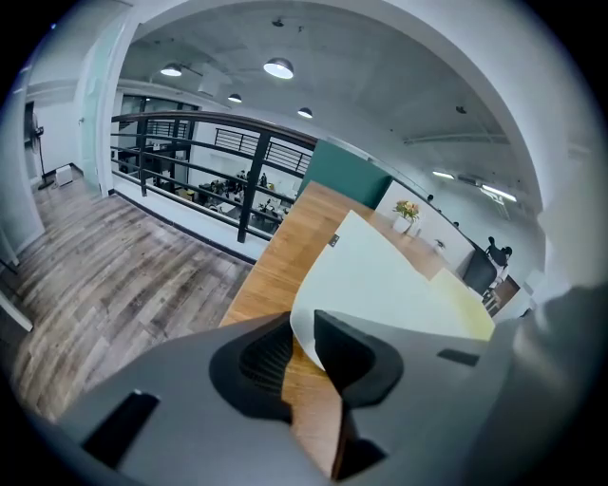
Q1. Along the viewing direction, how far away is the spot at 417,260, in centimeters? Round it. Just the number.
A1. 40

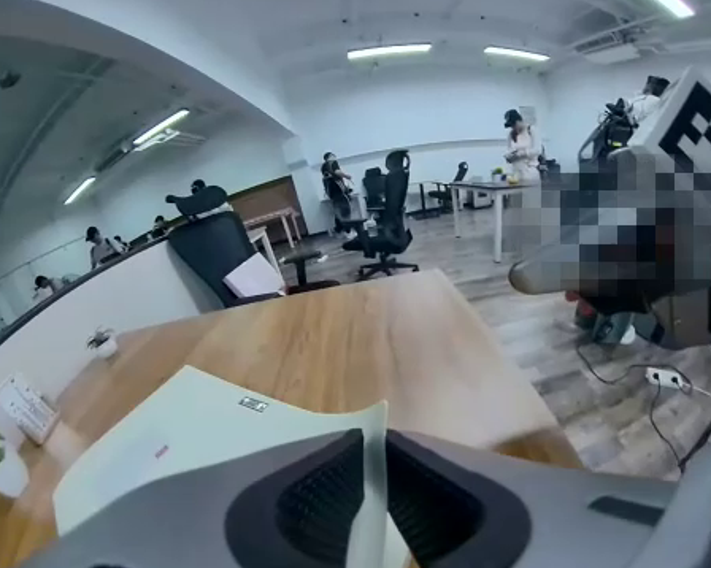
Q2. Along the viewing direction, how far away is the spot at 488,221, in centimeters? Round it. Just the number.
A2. 370

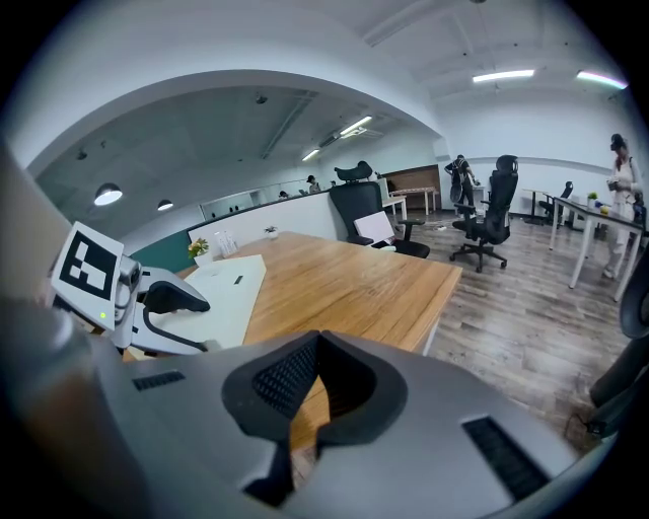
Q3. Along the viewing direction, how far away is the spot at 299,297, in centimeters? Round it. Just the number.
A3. 30

